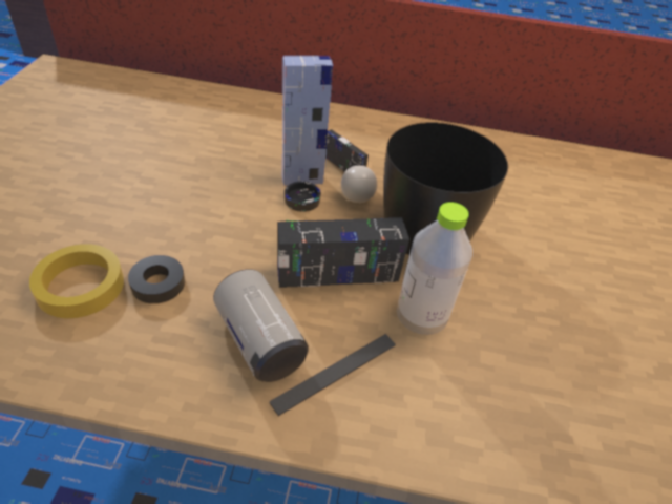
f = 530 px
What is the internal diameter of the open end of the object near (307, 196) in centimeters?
approximately 4.8 centimeters

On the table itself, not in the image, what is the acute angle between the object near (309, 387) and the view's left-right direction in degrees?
approximately 36°

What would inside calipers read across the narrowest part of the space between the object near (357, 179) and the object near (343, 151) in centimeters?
approximately 1.1 centimeters

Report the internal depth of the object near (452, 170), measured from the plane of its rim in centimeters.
approximately 13.3 centimeters

